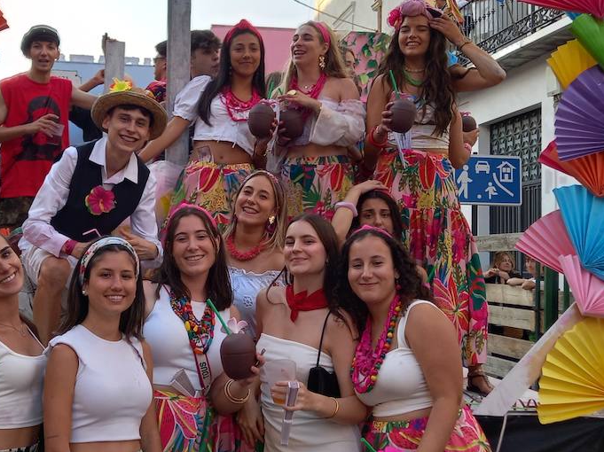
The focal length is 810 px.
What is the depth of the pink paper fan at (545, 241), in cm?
358.8
